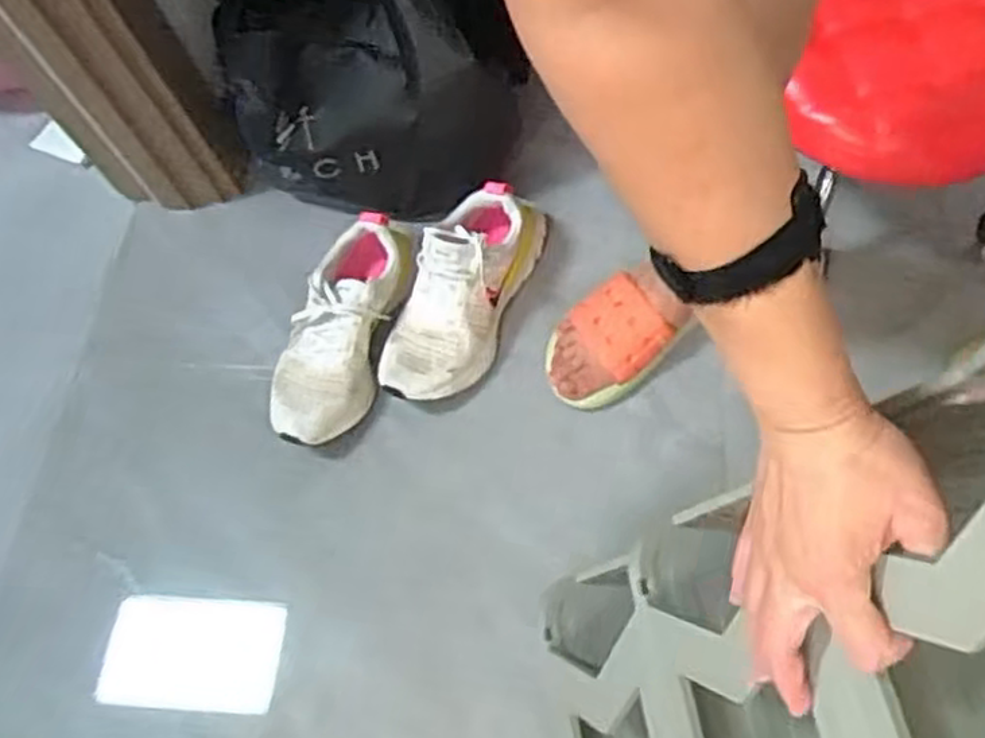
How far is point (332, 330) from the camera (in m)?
0.886
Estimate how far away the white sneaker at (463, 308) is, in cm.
94.8
